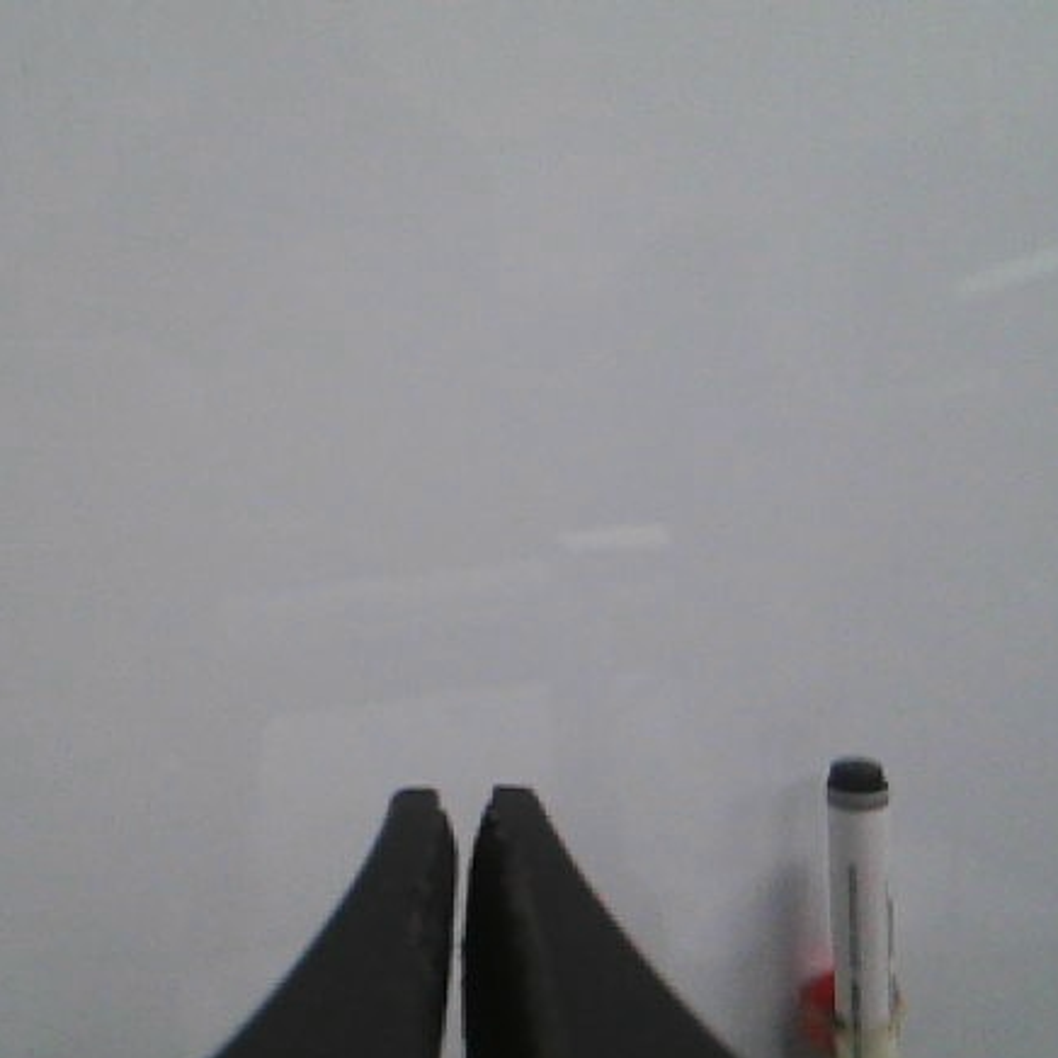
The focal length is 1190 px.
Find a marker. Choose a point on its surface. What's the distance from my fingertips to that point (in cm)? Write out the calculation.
Where the fingertips would meet: pixel (458, 873), depth ~ 11.6 cm
Marker: pixel (862, 959), depth ~ 30.2 cm
Forward = object depth - fingertip depth = 30.2 - 11.6 = 18.6 cm
Right of the fingertips ~ 10.1 cm
Down from the fingertips ~ 7.4 cm
Straight-line distance = sqrt(forward**2 + right**2 + down**2) = sqrt(18.6**2 + 10.1**2 + 7.4**2) = 22.4 cm
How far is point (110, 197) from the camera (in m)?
0.249
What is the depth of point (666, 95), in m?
0.291
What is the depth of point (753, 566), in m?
0.308
